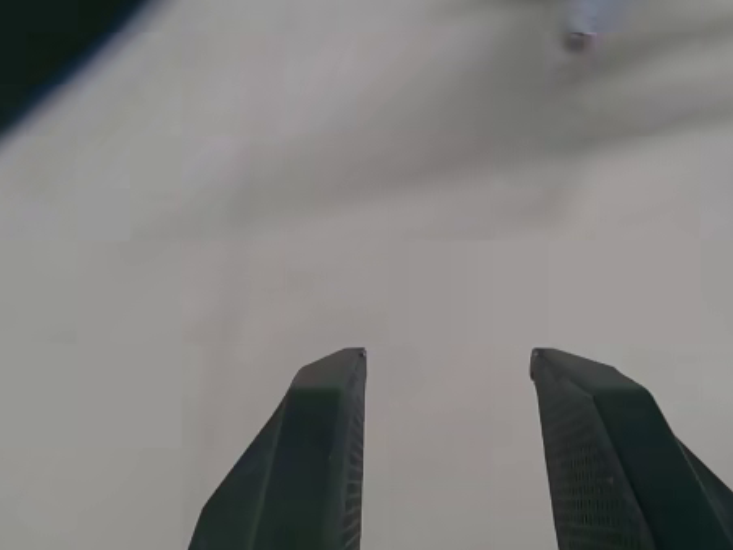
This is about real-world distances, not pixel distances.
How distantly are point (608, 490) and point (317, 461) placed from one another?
31 mm

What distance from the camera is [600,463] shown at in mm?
68

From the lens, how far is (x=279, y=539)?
0.06m

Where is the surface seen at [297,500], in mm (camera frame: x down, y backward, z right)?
(23, -64, -7)

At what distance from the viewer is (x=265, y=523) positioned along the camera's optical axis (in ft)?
0.20

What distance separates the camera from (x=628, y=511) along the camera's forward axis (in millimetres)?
61

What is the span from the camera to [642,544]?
58 millimetres

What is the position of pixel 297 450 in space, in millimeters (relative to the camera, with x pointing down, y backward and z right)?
(19, -70, -8)

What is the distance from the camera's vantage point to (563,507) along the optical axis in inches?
3.26

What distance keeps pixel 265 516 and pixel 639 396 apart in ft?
0.14

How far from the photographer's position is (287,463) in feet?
0.22

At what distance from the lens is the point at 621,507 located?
0.203 feet

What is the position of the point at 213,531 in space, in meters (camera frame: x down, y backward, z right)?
(0.026, -0.063, -0.015)

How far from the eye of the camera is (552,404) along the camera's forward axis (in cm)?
8.7
